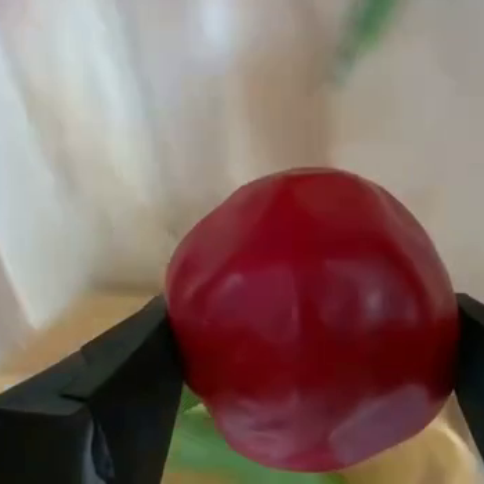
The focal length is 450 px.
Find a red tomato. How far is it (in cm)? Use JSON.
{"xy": [311, 295], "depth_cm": 7.9}
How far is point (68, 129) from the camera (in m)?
0.197
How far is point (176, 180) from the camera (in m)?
0.204
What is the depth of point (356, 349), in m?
0.082
